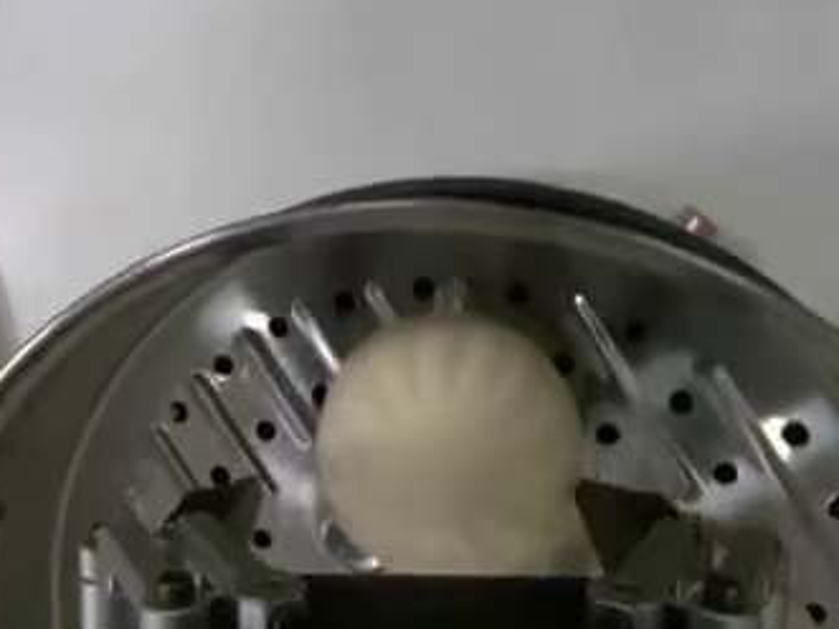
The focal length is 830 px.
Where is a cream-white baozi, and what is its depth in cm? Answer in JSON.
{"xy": [449, 440], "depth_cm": 21.9}
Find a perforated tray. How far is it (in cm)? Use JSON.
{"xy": [754, 465], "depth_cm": 24.3}
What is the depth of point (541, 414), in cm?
22.5
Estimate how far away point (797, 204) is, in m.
0.365
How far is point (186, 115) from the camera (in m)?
0.409
